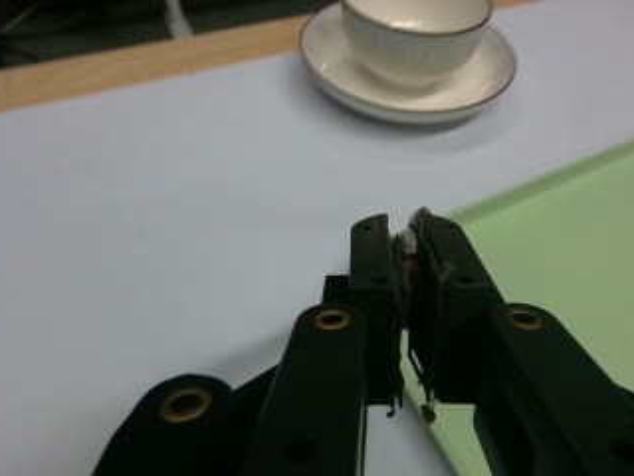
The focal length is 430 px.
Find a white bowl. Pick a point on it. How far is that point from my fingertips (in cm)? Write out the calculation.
Where the fingertips would meet: at (399, 266), depth ≈ 11.4 cm
White bowl: at (413, 36), depth ≈ 29.3 cm
Ahead = object depth - fingertip depth = 29.3 - 11.4 = 17.9 cm
Right of the fingertips ≈ 2.5 cm
Down from the fingertips ≈ -14.5 cm
Total distance = √(ahead² + right² + down²) = √(17.9² + 2.5² + (-14.5)²) = 23.2 cm
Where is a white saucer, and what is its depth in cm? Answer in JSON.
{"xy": [456, 96], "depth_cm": 35.7}
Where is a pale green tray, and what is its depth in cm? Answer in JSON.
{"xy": [633, 242], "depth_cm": 28.6}
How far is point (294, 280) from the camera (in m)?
0.252
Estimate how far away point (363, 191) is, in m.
0.299
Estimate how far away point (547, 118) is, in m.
0.369
